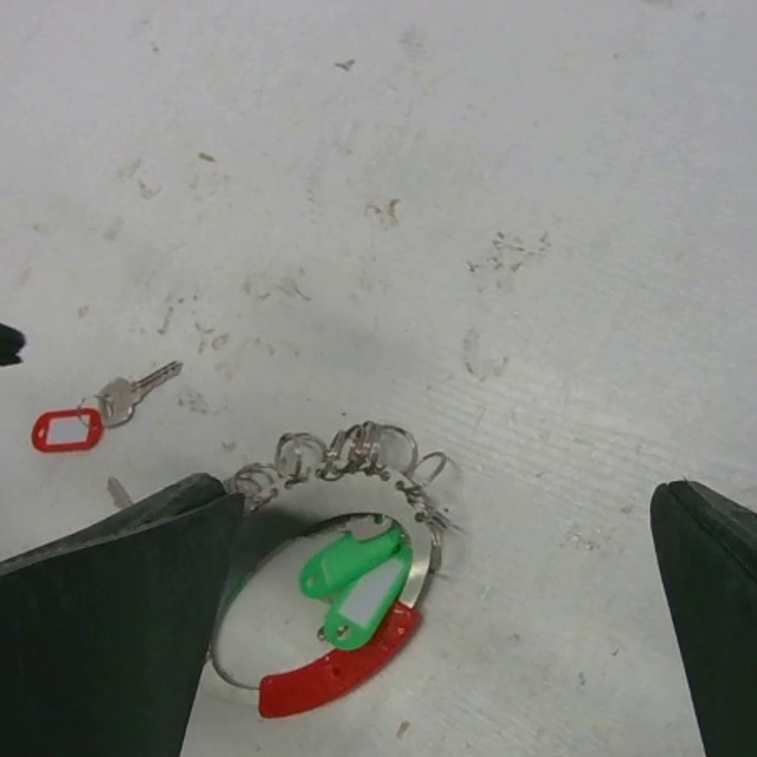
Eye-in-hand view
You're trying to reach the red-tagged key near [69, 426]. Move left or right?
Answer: left
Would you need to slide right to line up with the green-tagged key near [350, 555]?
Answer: no
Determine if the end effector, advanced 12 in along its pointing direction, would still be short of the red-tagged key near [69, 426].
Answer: no
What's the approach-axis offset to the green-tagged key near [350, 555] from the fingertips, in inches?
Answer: roughly 2.5 in
